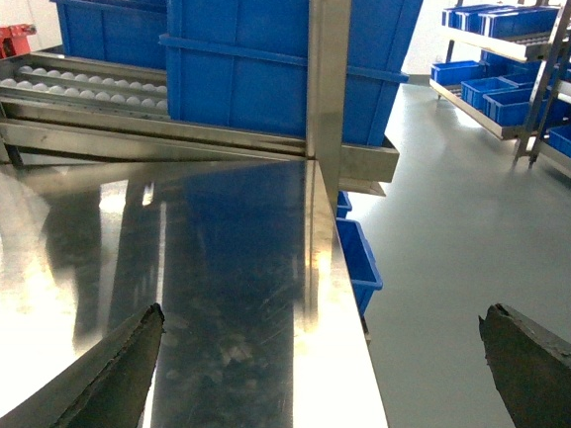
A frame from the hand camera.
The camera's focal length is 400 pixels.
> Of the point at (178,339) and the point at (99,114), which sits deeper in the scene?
Depth comparison of the point at (178,339) and the point at (99,114): the farther is the point at (99,114).
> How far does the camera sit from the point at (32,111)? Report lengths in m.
The point at (32,111) sits 0.770m from the camera.
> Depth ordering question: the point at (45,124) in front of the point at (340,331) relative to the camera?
No.
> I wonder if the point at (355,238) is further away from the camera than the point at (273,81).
Yes.
